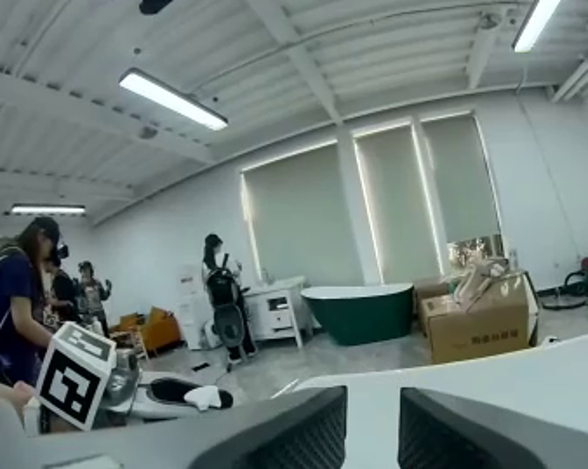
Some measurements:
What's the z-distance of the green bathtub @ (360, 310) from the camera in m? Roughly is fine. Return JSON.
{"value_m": 2.6}
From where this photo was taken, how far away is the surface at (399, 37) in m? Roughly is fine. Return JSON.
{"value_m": 2.1}
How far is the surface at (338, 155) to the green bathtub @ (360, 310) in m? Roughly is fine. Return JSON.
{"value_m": 2.1}
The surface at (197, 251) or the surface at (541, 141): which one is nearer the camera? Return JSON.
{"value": "surface at (541, 141)"}
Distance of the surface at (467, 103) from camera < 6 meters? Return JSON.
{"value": true}
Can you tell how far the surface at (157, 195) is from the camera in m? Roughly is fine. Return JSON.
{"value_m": 4.7}
